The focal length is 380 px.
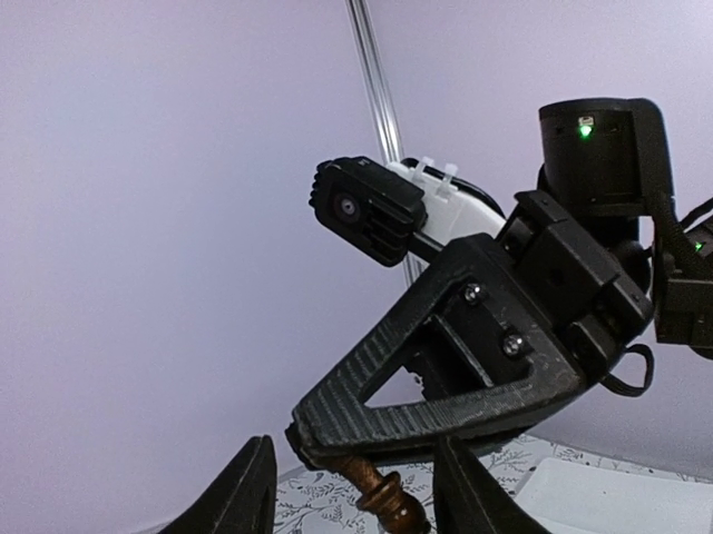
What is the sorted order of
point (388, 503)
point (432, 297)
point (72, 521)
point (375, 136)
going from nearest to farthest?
point (388, 503)
point (432, 297)
point (72, 521)
point (375, 136)

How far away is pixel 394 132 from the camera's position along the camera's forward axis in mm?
712

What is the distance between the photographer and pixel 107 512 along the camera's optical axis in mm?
415

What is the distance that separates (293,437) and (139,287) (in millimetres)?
478

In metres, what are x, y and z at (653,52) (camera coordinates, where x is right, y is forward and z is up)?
(0.366, 0.313, 0.255)

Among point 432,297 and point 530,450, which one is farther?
point 530,450

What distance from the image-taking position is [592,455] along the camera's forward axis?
430 mm

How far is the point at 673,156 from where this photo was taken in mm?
335

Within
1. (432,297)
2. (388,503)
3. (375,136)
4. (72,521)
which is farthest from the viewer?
(375,136)

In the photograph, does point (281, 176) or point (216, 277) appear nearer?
point (216, 277)

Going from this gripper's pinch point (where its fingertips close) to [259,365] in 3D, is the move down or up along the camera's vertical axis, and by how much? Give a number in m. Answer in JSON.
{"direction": "down", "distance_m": 0.114}

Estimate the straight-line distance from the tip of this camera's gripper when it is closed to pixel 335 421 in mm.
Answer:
13

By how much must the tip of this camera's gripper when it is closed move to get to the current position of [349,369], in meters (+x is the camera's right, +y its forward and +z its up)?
(-0.001, 0.005, 0.023)

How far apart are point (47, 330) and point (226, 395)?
29.0 centimetres

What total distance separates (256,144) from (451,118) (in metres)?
0.328

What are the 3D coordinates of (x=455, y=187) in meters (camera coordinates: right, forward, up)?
(0.045, 0.161, 0.033)

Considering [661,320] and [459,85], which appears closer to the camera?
[661,320]

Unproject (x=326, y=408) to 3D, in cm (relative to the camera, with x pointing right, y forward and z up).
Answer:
(-0.7, 9.2, -3.8)

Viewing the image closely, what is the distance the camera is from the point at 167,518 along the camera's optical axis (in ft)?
1.531

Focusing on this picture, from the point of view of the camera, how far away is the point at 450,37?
1.817 feet

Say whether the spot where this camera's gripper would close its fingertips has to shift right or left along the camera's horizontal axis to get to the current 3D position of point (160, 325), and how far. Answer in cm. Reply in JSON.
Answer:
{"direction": "left", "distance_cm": 27.8}

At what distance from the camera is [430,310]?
0.376ft

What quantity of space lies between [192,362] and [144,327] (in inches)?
3.49

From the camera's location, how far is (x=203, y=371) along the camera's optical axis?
527 millimetres

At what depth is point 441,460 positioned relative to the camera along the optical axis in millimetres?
82

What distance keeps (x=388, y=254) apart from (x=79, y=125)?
1.705 feet

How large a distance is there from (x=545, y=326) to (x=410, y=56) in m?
0.667
